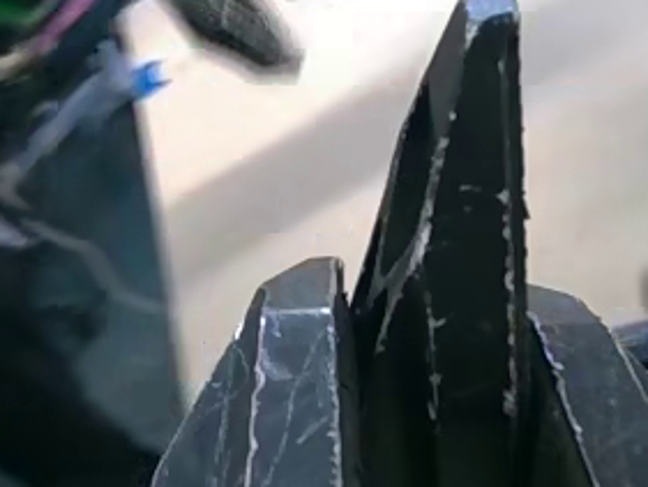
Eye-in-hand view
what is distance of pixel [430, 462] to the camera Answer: 0.074 meters
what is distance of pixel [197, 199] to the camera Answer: 0.458 meters
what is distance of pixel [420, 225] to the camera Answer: 0.073 meters
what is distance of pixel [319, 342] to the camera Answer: 0.072 meters
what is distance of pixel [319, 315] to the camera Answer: 0.076 meters
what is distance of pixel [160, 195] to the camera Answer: 0.479 meters
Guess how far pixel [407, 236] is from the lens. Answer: 0.077 meters
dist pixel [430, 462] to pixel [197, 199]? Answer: 0.393 meters
